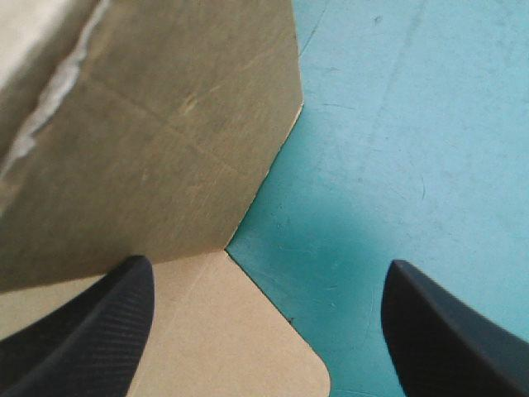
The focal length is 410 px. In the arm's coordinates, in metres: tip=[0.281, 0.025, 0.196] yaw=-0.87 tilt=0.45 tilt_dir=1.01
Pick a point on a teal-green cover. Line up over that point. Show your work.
Teal-green cover: pixel (397, 124)
Spot straight below the gripper: (293, 248)
Error right in the image ≈ 0.058 m
Error up in the image ≈ 0.072 m
Image right, in the arm's axes = (cos(yaw), sin(yaw)) = (cos(-0.87), sin(-0.87)) = (0.645, -0.764)
Image up, in the arm's axes = (-sin(yaw), cos(yaw)) = (0.764, 0.645)
Move = error right × image right + error up × image up = 0.058 × (0.645, -0.764) + 0.072 × (0.764, 0.645) = (0.092, 0.002) m
New position = tip + move = (0.281, 0.025) + (0.092, 0.002) = (0.373, 0.027) m
Distance to move = √(0.092² + 0.002²) = 0.092 m
Already lined up (within 0.02 m)? 0.092 ≥ 0.02, so no
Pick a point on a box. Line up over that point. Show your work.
Box: pixel (166, 149)
Spot straight below the gripper: (293, 248)
Error right in the image ≈ -0.023 m
Error up in the image ≈ 0.038 m
Image right, in the arm's axes = (cos(yaw), sin(yaw)) = (cos(-0.87), sin(-0.87)) = (0.645, -0.764)
Image up, in the arm's axes = (-sin(yaw), cos(yaw)) = (0.764, 0.645)
Move = error right × image right + error up × image up = -0.023 × (0.645, -0.764) + 0.038 × (0.764, 0.645) = (0.014, 0.042) m
New position = tip + move = (0.281, 0.025) + (0.014, 0.042) = (0.295, 0.067) m
Distance to move = √(0.014² + 0.042²) = 0.044 m
Already lined up (within 0.02 m)? 0.044 ≥ 0.02, so no
